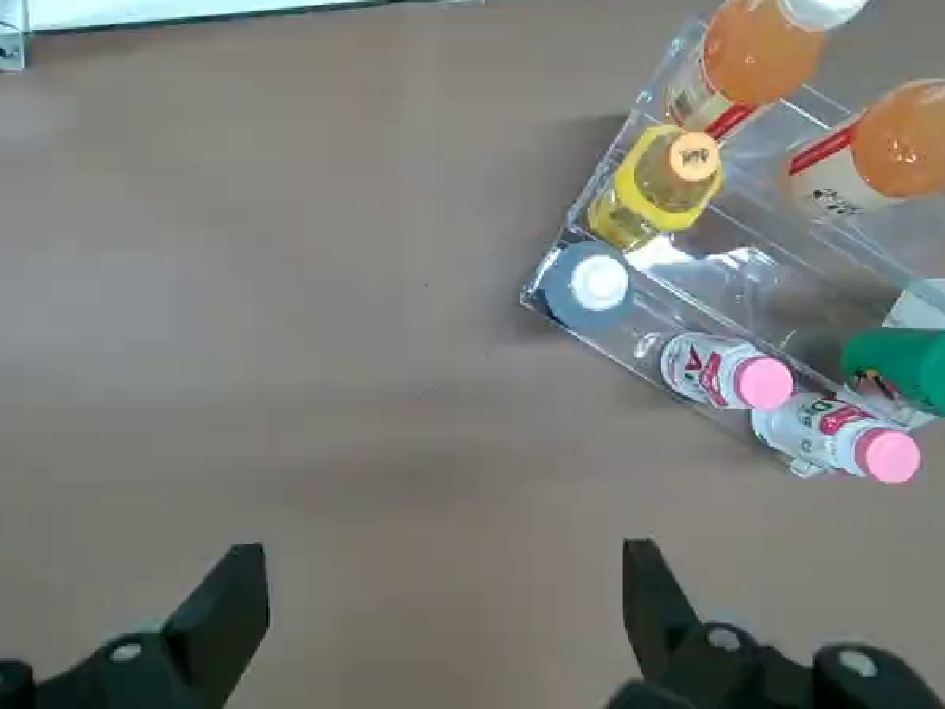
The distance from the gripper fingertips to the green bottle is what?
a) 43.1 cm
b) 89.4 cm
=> a
